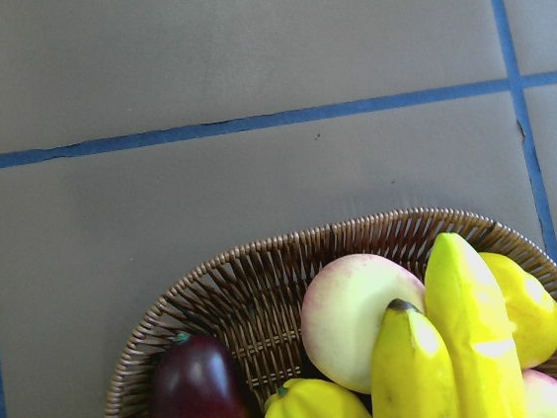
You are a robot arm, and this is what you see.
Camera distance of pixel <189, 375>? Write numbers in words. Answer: twenty-six centimetres
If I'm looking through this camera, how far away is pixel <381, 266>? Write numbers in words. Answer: twenty-six centimetres
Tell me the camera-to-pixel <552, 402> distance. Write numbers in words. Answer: twenty-five centimetres
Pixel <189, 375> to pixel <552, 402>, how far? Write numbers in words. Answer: twenty centimetres
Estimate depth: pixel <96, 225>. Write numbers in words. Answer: thirty-two centimetres
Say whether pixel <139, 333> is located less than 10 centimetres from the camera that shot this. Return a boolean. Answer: false
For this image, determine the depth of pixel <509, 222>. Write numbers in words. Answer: thirty-four centimetres
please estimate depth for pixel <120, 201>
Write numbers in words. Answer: thirty-two centimetres
